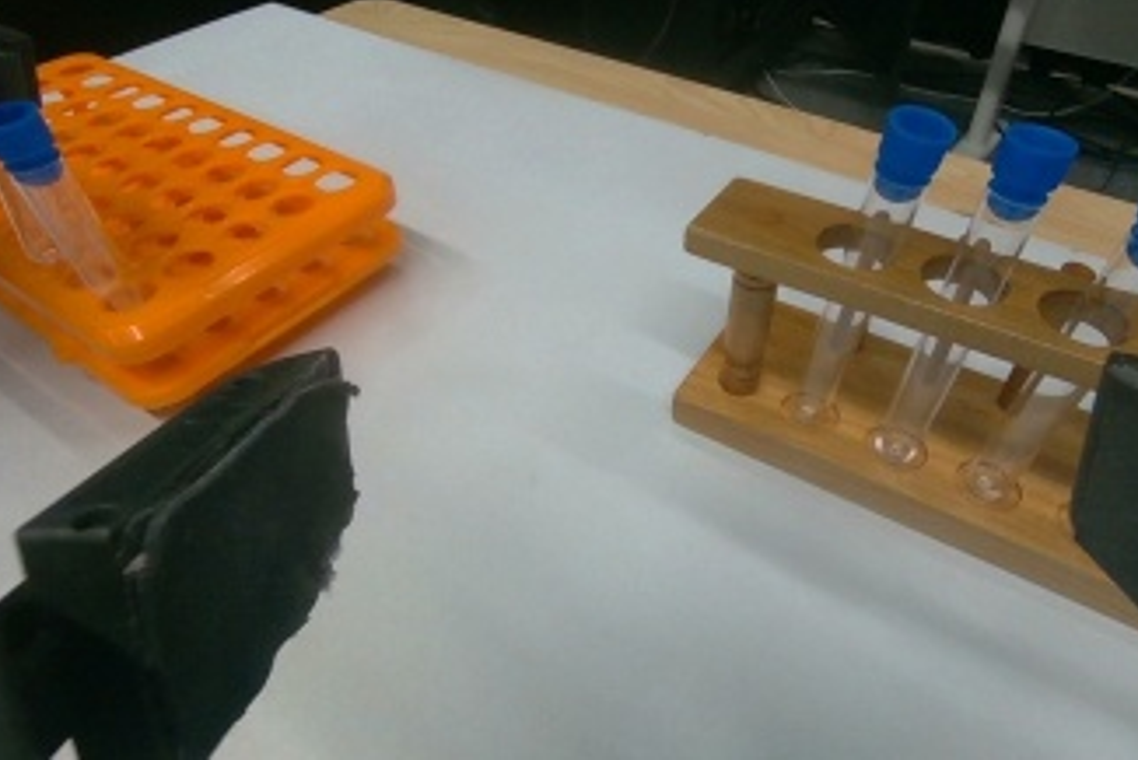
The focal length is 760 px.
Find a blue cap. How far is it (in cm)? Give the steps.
Pixel: (919, 134)
Endpoints: (906, 187), (925, 109)
Span in the image = sqrt((925 - 906)**2 + (187 - 109)**2) = 80 px
Real span ~ 1.9 cm
Distance from the camera = focal length * real span / span in the image = 760 * 1.9 / 80 = 18.1 cm
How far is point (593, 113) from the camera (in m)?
0.458
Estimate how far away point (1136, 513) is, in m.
0.078
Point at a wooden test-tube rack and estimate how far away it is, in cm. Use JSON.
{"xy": [765, 229], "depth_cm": 21.8}
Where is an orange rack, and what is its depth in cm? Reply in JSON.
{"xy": [250, 229], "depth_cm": 28.9}
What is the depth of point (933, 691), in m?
0.205
